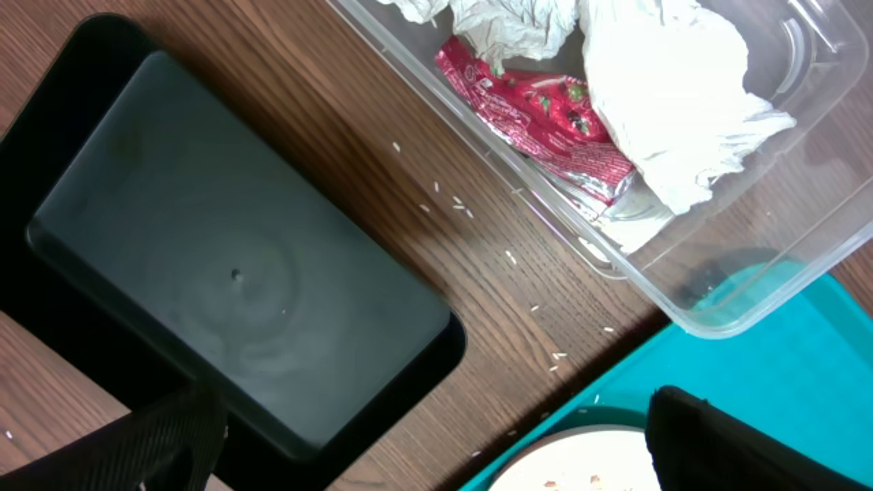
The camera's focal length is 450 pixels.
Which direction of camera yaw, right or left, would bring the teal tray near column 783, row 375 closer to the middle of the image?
right
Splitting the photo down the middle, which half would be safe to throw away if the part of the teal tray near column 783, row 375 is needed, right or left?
left
